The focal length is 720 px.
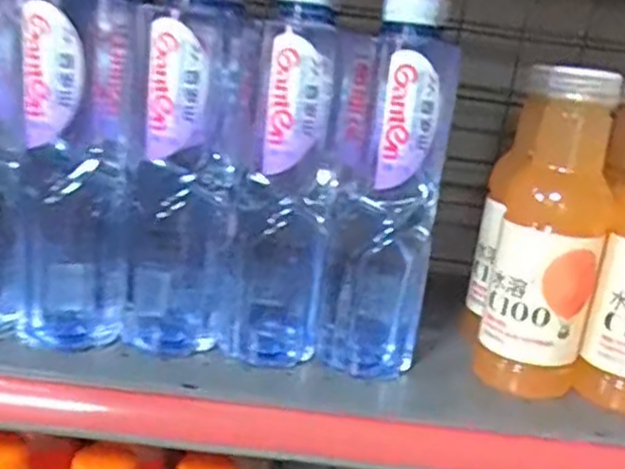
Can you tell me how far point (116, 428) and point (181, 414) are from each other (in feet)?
0.120

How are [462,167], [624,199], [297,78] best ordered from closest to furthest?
[297,78] → [624,199] → [462,167]

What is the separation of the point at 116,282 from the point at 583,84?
0.312 metres

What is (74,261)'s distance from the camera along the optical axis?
46.9 cm

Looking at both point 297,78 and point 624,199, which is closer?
point 297,78

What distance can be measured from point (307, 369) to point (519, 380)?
0.139 metres

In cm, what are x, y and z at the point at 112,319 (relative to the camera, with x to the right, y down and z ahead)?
(-12.9, 5.5, 46.2)

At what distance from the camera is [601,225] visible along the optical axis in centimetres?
43.9

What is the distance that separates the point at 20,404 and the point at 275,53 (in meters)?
0.238

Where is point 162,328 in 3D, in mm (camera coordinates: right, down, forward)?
(-98, 61, 468)

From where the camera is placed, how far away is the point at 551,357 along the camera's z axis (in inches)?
17.60

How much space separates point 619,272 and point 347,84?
0.200 meters

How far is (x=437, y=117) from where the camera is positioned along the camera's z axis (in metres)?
0.413

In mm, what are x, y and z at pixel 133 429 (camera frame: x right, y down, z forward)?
(-100, 109, 397)

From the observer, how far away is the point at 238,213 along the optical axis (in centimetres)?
44.5

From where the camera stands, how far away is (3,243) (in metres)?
0.465

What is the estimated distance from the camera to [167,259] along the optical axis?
0.463m

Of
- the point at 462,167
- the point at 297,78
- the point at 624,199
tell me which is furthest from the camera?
the point at 462,167

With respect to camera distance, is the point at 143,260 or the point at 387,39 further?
the point at 143,260

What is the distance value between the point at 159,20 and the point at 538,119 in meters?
0.236

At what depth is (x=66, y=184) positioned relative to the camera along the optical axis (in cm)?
40.9

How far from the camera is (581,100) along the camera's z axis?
0.425 metres
